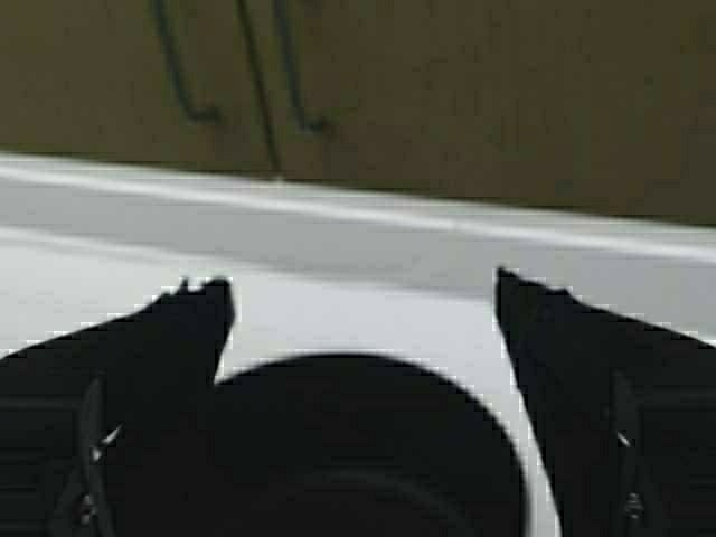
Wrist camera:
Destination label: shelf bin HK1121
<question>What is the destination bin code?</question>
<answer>The destination bin code is HK1121.</answer>
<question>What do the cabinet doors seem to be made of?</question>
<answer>They seem to be made of wood or a wood-like material.</answer>
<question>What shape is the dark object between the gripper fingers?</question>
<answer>Its visible edge is rounded, like part of a circle.</answer>
<question>how far pixel (358, 441) from the spot @ (369, 448)
Answer in mm. A rough figure will do. Reply in plain English.</question>
<answer>I get 11 mm.</answer>
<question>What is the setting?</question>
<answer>A white surface by brown cabinet doors</answer>
<question>Check which of pixel (555, 273) and pixel (243, 411) is farther from the camera. Reply in plain English.</question>
<answer>Pixel (555, 273) lies farther out.</answer>
